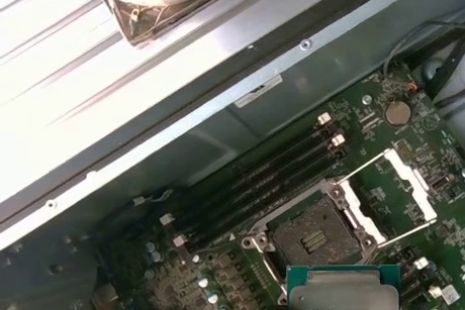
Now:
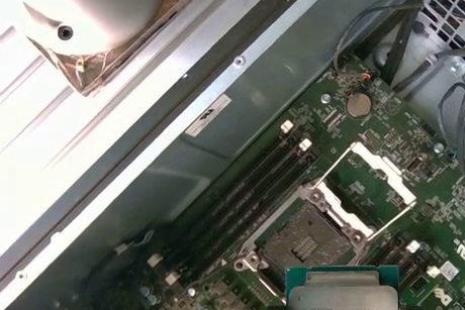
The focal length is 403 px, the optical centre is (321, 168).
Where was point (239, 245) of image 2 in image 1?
[250, 223]
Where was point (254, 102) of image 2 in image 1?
[297, 88]
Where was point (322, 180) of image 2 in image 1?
[347, 178]
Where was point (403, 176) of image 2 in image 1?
[427, 192]
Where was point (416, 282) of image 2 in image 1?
[416, 298]
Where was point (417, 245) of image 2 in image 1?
[425, 263]
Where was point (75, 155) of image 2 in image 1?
[110, 100]
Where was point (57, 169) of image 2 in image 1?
[89, 110]
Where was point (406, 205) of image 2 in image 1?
[425, 221]
